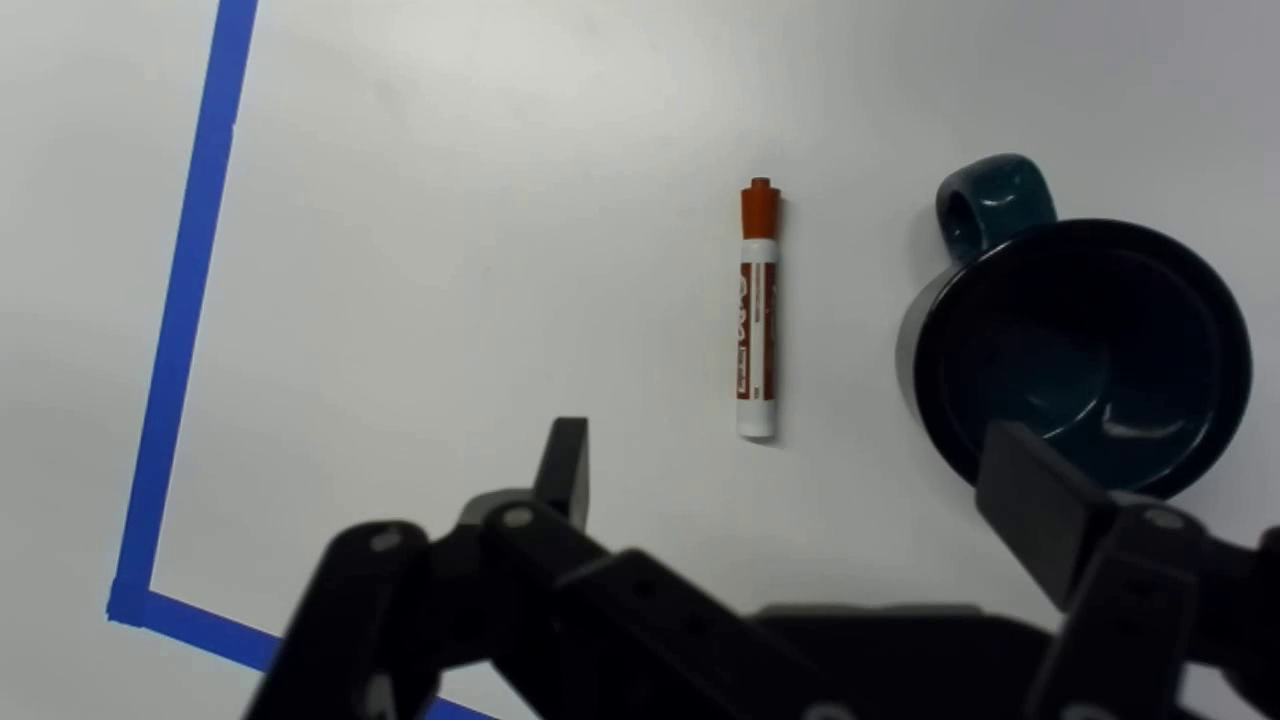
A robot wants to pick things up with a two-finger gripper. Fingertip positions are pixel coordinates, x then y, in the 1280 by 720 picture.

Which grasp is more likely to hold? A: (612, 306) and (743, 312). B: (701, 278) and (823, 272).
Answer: B

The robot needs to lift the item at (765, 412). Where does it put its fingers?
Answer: [[718, 307], [797, 308]]

